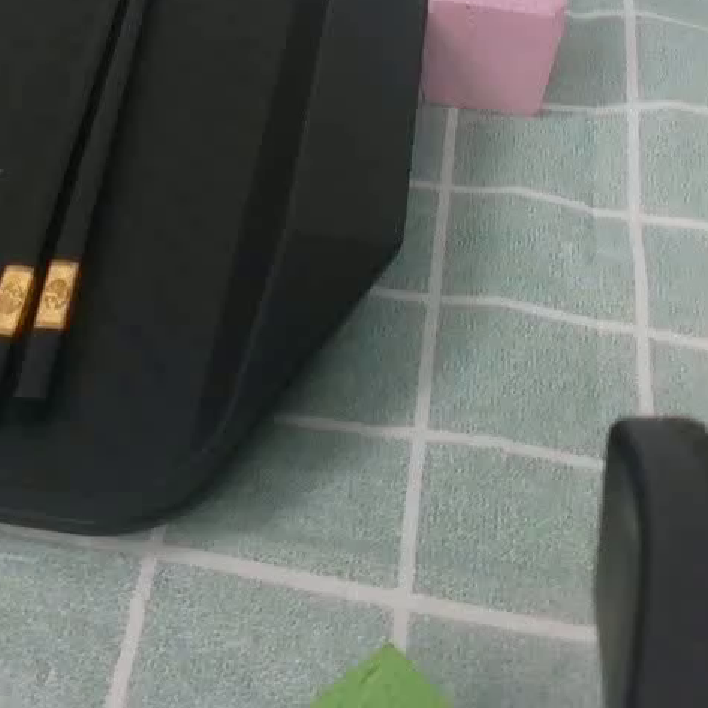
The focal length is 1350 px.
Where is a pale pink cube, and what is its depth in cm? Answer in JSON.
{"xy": [493, 21], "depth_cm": 34.5}
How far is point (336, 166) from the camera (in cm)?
29.5
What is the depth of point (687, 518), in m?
0.100
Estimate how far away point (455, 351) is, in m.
0.296
